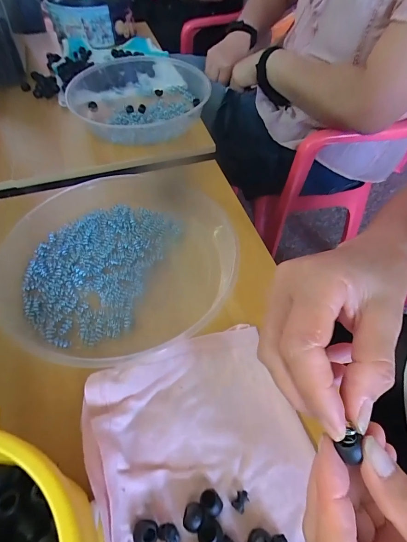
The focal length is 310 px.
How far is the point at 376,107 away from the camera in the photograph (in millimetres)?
497

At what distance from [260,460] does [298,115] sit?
23.28 inches

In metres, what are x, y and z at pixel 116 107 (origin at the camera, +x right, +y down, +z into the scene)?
(-0.147, -0.277, 0.522)

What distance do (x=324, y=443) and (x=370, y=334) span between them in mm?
59

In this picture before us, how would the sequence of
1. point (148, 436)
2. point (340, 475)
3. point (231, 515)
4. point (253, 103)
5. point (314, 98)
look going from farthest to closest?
point (253, 103), point (314, 98), point (148, 436), point (231, 515), point (340, 475)

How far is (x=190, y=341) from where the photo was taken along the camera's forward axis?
0.261 m

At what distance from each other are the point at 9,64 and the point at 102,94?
0.172 metres

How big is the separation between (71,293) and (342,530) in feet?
0.905

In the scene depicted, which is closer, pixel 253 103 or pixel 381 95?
pixel 381 95

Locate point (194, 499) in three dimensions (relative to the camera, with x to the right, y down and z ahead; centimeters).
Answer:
(-0.6, 15.6, 21.0)

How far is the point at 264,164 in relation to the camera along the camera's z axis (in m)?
0.640

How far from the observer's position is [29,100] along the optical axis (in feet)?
1.845

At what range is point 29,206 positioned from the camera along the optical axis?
1.378 feet

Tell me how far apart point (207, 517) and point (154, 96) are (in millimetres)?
589

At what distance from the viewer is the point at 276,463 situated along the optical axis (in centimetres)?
22.5

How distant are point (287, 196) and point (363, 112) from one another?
8.79 inches

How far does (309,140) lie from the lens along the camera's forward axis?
0.587m

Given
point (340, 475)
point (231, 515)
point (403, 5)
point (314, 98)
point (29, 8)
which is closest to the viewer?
point (340, 475)

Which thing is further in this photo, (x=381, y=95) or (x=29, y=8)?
(x=29, y=8)

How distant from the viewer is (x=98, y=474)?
7.93 inches

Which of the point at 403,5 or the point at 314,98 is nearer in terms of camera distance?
the point at 403,5

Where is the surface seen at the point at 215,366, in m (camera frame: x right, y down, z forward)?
(0.010, 0.081, 0.265)

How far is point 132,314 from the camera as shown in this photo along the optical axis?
296 mm
